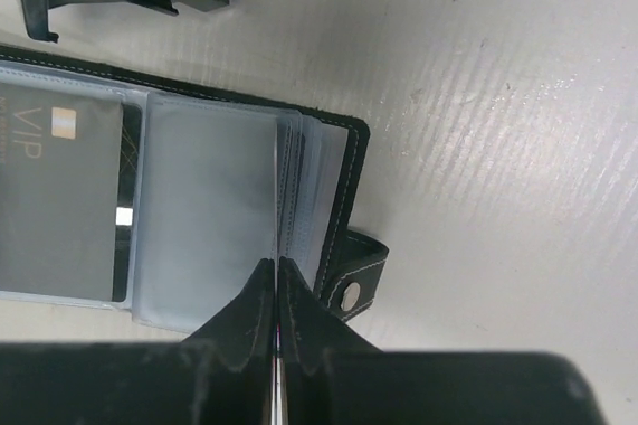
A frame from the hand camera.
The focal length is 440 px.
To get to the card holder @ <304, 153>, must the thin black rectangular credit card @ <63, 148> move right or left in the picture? right
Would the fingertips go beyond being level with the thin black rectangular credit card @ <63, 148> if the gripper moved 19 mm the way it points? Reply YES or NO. NO
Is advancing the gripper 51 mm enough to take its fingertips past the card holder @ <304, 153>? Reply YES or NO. YES
